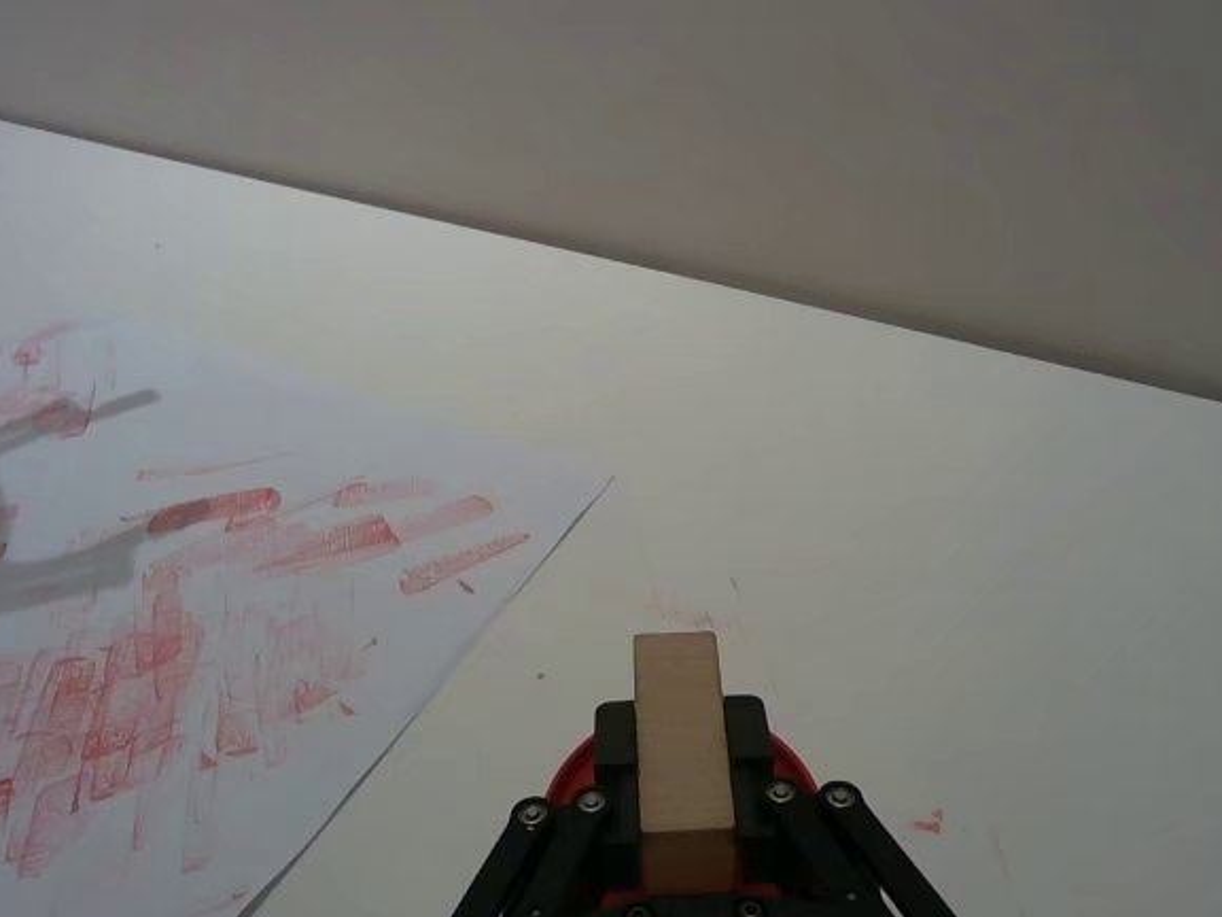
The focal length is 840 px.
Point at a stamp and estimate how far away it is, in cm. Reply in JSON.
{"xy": [679, 724], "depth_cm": 15.4}
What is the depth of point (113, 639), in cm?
23.4
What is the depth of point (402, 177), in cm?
44.5
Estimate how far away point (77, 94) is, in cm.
51.2
